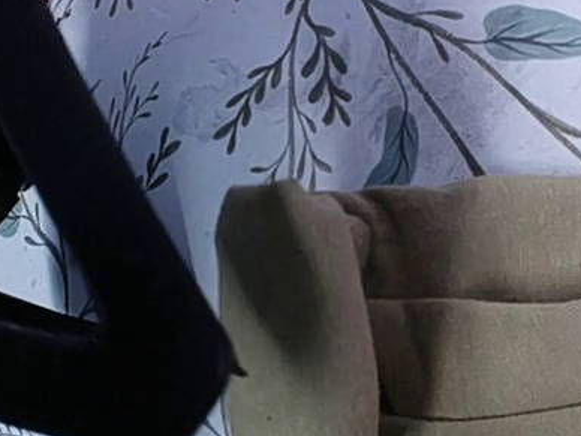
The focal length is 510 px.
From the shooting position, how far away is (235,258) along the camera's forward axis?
0.278 ft

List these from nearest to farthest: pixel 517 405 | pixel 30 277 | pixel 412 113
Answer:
pixel 517 405
pixel 412 113
pixel 30 277

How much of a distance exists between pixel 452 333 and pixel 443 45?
0.199ft

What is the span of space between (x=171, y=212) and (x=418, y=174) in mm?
62

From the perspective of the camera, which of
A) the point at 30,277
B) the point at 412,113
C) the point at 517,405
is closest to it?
the point at 517,405

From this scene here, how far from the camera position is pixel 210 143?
0.125m

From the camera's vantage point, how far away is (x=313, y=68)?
11.6 centimetres

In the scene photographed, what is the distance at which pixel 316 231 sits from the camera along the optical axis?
0.262ft

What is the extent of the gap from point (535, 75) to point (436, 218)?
37 mm

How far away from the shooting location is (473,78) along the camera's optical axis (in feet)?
0.326

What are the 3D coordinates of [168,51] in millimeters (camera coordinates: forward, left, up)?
(139, 35, 48)

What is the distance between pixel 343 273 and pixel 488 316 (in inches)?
1.09

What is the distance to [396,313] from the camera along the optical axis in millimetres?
90

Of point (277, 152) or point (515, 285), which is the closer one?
point (515, 285)

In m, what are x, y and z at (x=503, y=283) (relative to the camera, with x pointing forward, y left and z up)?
(0.085, -0.038, -0.011)

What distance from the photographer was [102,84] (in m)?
0.149

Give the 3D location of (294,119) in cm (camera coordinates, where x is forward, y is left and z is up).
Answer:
(11.6, -0.1, 2.3)

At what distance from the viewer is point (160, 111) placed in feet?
0.444

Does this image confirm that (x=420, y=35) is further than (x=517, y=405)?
Yes

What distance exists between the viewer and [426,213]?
94mm

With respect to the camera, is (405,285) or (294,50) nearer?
(405,285)

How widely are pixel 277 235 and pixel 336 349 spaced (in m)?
0.020

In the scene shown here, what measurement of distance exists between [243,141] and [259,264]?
0.155 ft
